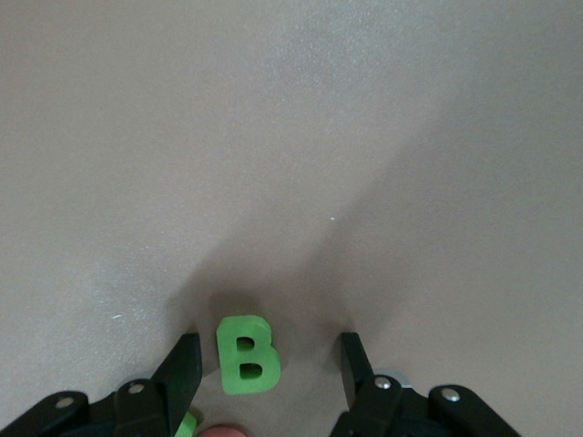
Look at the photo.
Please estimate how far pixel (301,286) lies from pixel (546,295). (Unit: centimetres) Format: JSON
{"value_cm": 10.7}

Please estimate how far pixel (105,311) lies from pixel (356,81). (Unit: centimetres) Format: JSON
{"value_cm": 14.4}

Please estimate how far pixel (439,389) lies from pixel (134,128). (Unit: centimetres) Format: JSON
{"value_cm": 14.6}

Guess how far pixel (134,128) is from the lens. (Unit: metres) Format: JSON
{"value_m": 0.144}

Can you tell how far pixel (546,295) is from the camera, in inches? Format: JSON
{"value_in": 6.0}

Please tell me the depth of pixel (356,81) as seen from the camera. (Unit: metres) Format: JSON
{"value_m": 0.143}

